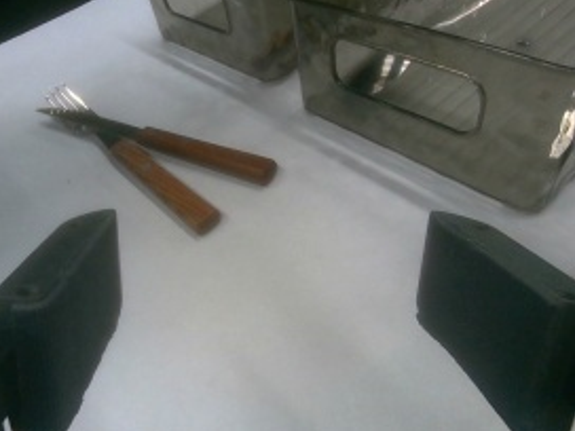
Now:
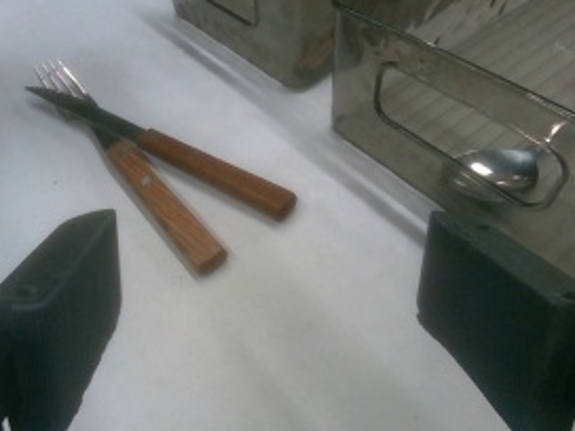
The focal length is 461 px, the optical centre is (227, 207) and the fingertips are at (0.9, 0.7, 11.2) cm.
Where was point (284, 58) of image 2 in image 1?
[256, 56]
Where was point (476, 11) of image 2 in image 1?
[422, 0]
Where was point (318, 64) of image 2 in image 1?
[287, 58]
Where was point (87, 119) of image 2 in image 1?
[91, 126]
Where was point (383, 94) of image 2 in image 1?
[339, 64]
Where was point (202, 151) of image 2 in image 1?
[194, 138]
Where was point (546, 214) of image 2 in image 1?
[479, 138]
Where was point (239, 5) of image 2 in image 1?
[215, 18]
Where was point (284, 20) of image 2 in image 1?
[252, 22]
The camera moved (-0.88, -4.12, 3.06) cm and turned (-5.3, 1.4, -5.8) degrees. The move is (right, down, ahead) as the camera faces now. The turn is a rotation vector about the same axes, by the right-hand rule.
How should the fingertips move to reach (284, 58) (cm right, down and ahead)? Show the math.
Same point in image 1: (256, 56)
Lens distortion: small
Corrected for the turn = (256, 56) rotated by (5.3, -1.4, 5.8) degrees = (263, 11)
Shift in y = 11 - 58 = -47 px
Pixels from centre = 11 - 207 = -196 px
Depth = (focal length * move down - pixels from centre * move ahead) / shift = (461 * (-4.12) - (-196) * 3.06) / (-47) = (-1899.32 - (-599.76)) / (-47) = -1299.56 / (-47) = 27.7 cm
Right of the camera = (x - centre x) * depth / focal length = (284 - 227) * 27.7 / 461 = 3.4 cm
Down from the camera = (y - centre y) * depth / focal length = (58 - 207) * 27.7 / 461 = -9.0 cm
From the fingertips = (right, down, depth) - fingertips = (3.4, -9.0, 27.7) - (0.9, 0.7, 11.2) = (2.5, -9.7, 16.5) cm
Between the fingers? no
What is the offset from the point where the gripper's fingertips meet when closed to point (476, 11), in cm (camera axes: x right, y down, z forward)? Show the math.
Same point in image 1: (422, 0)
Lens distortion: small
Corrected for the turn = (422, 0) rotated by (5.3, -1.4, 5.8) degrees = (440, -30)
Shift in y = -30 - 11 = -41 px
Pixels from centre = -30 - 207 = -237 px
Depth = (focal length * move down - pixels from centre * move ahead) / shift = (461 * (-4.12) - (-237) * 3.06) / (-41) = (-1899.32 - (-725.22)) / (-41) = -1174.1 / (-41) = 28.6 cm
Right of the camera: about 15.6 cm
Down from the camera: about -12.3 cm
From the fingertips = (right, down, depth) - fingertips = (15.6, -12.3, 28.6) - (0.9, 0.7, 11.2) = (14.7, -13.0, 17.4) cm
Between the fingers? no
